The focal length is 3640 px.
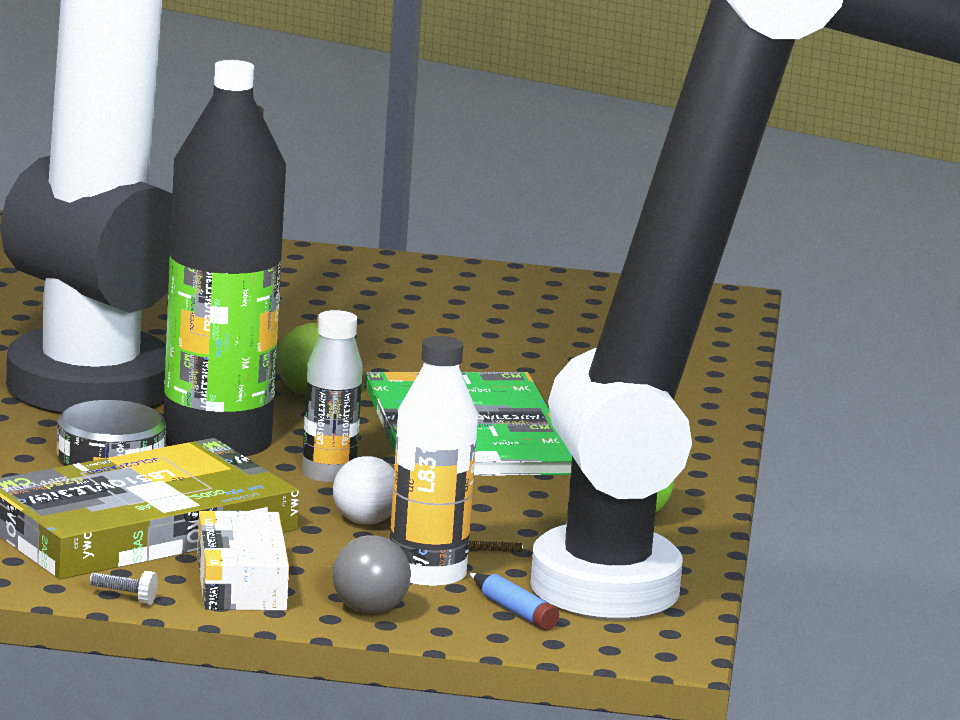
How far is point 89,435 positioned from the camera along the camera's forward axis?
2.827 meters

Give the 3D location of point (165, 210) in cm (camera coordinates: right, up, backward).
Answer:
(-25.4, 12.1, -294.3)

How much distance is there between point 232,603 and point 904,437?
7.830 feet

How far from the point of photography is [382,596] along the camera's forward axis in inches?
102.20

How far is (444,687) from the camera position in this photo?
101.24 inches

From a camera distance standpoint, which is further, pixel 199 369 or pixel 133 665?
pixel 133 665

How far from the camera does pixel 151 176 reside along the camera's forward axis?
18.878 ft

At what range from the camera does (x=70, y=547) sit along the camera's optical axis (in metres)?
2.640

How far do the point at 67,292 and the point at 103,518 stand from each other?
33.3 cm

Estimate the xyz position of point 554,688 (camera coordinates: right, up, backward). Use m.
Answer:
(0.052, -0.231, -2.562)

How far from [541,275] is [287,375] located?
0.436 metres

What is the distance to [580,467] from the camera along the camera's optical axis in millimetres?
2604

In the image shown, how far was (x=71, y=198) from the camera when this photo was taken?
292.4 cm

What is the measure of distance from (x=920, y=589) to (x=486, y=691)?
1895 mm

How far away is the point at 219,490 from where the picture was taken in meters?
2.738

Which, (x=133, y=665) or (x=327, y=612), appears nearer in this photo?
(x=327, y=612)

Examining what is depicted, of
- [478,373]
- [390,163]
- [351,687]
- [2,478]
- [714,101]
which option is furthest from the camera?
[390,163]
